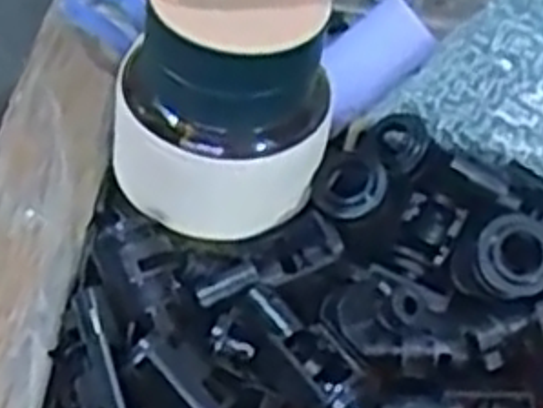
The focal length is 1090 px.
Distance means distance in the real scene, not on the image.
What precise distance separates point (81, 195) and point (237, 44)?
107 millimetres

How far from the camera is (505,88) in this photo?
0.41m

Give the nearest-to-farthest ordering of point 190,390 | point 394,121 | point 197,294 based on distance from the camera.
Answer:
point 190,390, point 197,294, point 394,121

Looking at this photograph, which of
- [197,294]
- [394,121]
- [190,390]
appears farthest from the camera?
[394,121]

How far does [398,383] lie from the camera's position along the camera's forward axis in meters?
0.38

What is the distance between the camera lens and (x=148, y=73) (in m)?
0.37

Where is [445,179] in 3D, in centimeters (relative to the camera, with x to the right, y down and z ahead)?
(6.4, -0.9, 40.4)

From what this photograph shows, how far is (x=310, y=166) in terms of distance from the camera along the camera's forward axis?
0.40 metres

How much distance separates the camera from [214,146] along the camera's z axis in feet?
1.24

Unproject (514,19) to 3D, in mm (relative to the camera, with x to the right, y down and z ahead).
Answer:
(91, -70, 415)

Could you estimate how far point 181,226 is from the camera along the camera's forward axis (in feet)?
1.28

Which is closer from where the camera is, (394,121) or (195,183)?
(195,183)

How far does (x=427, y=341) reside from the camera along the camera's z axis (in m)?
0.39

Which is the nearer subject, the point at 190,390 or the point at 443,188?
the point at 190,390

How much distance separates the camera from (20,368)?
0.36 meters

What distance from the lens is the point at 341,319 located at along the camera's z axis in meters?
0.37

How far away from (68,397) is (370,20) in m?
0.21

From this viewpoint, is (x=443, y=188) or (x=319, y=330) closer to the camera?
(x=319, y=330)

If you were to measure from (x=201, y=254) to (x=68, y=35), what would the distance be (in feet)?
0.43

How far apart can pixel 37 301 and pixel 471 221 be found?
16.0cm

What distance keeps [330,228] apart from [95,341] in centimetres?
9.1

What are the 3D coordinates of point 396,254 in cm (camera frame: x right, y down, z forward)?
(4.5, 1.8, 39.9)

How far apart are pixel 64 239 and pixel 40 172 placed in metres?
0.03
